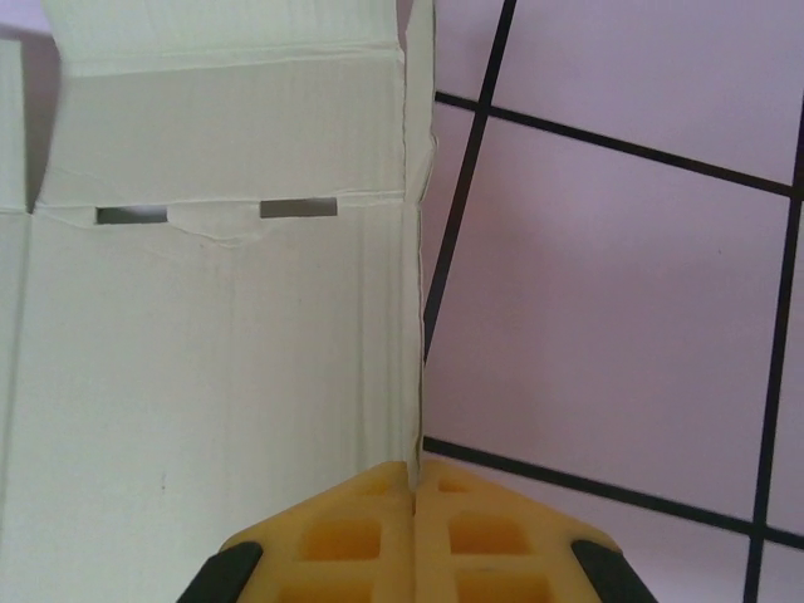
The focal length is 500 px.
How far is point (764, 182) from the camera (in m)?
0.15
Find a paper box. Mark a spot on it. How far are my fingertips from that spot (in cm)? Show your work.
Where the fingertips would meet: at (412, 489), depth ≈ 9.3 cm
Paper box: at (219, 361), depth ≈ 13.0 cm
Ahead = object depth − fingertip depth = 13.0 − 9.3 = 3.7 cm
Right of the fingertips ≈ -5.0 cm
Down from the fingertips ≈ -2.0 cm
Straight-line distance = √(ahead² + right² + down²) = √(3.7² + (-5.0)² + (-2.0)²) = 6.5 cm
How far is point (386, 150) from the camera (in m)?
0.14
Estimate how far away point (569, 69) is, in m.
0.15
